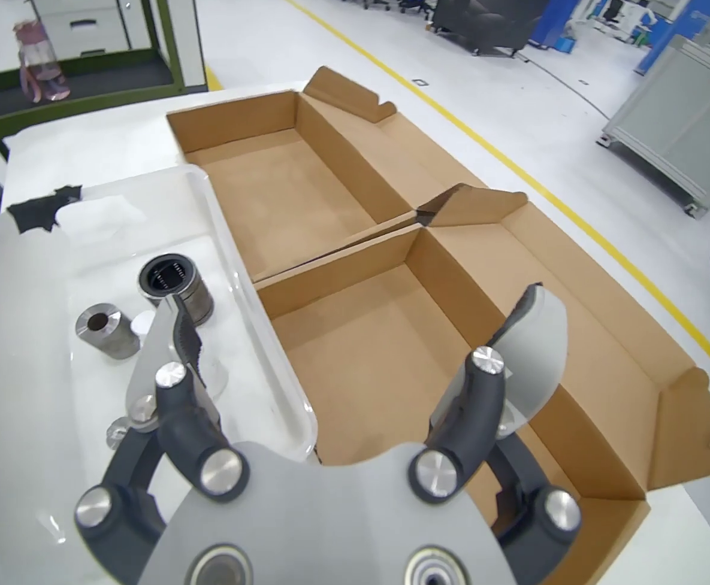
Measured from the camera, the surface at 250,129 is 46.1 centimetres away.
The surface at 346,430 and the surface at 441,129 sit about 209.0 centimetres from each other.
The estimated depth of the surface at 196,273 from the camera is 26.1 centimetres.
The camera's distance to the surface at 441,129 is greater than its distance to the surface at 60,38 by 75.6 centimetres.
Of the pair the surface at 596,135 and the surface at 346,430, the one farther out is the surface at 596,135.
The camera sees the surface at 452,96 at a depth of 219.7 centimetres.
